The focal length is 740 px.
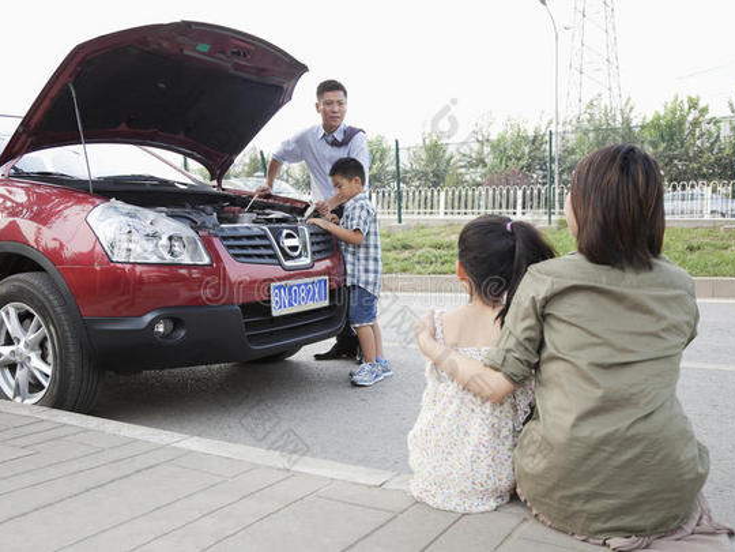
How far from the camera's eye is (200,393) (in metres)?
4.45

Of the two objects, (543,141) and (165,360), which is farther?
(543,141)

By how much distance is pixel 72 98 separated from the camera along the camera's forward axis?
3.99m

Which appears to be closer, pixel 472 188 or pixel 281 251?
pixel 281 251

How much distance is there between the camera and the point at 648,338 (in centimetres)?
197

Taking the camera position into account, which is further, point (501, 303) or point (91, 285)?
point (91, 285)

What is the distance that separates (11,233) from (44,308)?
1.52 feet

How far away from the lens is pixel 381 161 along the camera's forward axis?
15152mm

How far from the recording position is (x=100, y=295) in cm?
352

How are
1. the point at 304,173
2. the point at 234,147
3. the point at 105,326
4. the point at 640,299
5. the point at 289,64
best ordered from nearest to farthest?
the point at 640,299 < the point at 105,326 < the point at 289,64 < the point at 234,147 < the point at 304,173

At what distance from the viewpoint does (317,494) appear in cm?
241

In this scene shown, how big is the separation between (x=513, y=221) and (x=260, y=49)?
2.48 m

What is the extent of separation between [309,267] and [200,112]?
151cm

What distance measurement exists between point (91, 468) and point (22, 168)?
2.29 metres

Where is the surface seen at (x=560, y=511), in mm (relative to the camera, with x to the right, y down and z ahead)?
(543, 664, 2083)

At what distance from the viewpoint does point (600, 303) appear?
79.1 inches

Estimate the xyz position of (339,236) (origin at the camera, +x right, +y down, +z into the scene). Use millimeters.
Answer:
(-171, -241, 4499)

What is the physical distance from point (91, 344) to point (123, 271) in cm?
40

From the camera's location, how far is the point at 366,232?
15.1ft

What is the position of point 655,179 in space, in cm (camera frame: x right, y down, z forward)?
(77, -26, 198)

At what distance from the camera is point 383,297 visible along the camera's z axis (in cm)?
948

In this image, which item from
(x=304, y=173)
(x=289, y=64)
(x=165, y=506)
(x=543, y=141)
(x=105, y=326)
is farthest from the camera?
(x=304, y=173)

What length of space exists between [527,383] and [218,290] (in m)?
1.84
